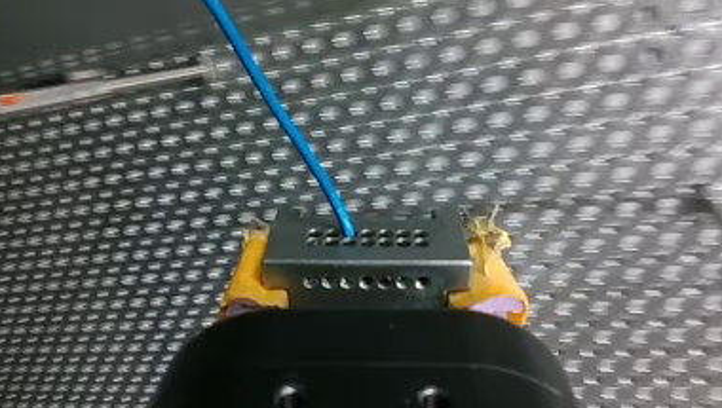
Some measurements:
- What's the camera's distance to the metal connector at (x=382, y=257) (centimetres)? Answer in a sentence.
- It's 11.5 cm away.
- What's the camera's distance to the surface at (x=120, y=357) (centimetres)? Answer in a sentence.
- It's 48.6 cm away.
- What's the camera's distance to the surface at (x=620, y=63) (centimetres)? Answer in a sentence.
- It's 29.5 cm away.
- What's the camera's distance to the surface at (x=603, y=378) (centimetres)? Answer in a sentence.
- It's 35.5 cm away.
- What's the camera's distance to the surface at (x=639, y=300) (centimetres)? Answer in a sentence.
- It's 33.2 cm away.
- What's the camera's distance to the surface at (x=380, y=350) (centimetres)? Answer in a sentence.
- It's 8.0 cm away.
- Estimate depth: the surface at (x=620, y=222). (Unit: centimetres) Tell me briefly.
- Maybe 32.1 cm.
